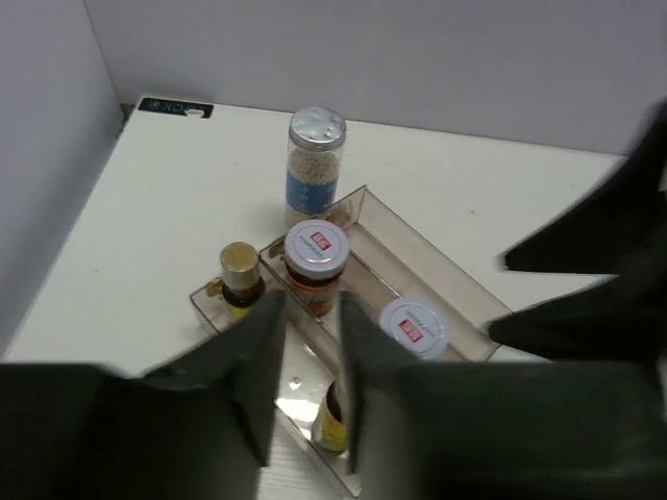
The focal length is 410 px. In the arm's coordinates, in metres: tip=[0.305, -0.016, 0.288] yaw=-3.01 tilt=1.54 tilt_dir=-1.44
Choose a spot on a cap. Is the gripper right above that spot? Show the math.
Cap: at (316, 244)
Where the gripper would land: (274, 456)
Offset right in the image: about 0.021 m
Offset up in the image: about 0.165 m
Image right, in the arm's axes = (cos(yaw), sin(yaw)) = (cos(-3.01), sin(-3.01)) = (-0.991, -0.131)
Image up, in the arm's axes = (-sin(yaw), cos(yaw)) = (0.131, -0.991)
Move = offset right * image right + offset up * image up = 0.021 * (-0.991, -0.131) + 0.165 * (0.131, -0.991) = (0.001, -0.166) m
Target = tip + move = (0.305, -0.016) + (0.001, -0.166) = (0.306, -0.182) m
Distance to move = sqrt(0.001^2 + (-0.166)^2) = 0.166 m
Lined up (within 0.02 m)? 0.166 >= 0.02, so no
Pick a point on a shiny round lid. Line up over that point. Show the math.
Shiny round lid: at (318, 127)
Where the gripper would land: (274, 456)
Offset right in the image: about 0.014 m
Offset up in the image: about 0.272 m
Image right, in the arm's axes = (cos(yaw), sin(yaw)) = (cos(-3.01), sin(-3.01)) = (-0.991, -0.131)
Image up, in the arm's axes = (-sin(yaw), cos(yaw)) = (0.131, -0.991)
Move = offset right * image right + offset up * image up = 0.014 * (-0.991, -0.131) + 0.272 * (0.131, -0.991) = (0.022, -0.271) m
Target = tip + move = (0.305, -0.016) + (0.022, -0.271) = (0.327, -0.287) m
Distance to move = sqrt(0.022^2 + (-0.271)^2) = 0.272 m
Lined up already (within 0.02 m)? 0.272 >= 0.02, so no
